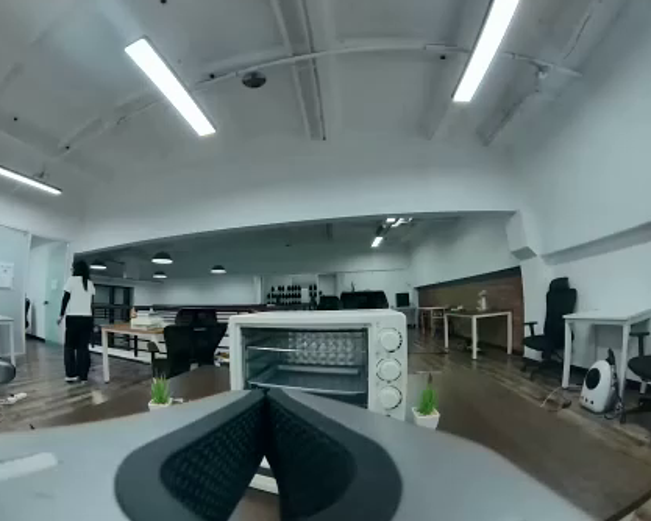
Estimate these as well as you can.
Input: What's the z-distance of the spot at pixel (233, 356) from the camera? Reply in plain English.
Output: Close to 1.8 feet.
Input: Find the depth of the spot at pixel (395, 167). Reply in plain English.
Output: Close to 10.1 feet.
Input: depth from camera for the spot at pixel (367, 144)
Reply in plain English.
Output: Close to 10.3 feet.
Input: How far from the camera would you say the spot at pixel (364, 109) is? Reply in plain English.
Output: 9.2 feet from the camera.
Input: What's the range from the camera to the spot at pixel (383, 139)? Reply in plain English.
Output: Estimated at 10.3 feet.
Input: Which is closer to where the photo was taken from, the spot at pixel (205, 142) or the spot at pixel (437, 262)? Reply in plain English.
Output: That's the spot at pixel (205, 142).
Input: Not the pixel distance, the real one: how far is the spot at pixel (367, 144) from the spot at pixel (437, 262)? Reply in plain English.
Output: ~9.5 feet
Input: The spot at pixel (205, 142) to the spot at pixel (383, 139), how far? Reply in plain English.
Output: 8.4 feet
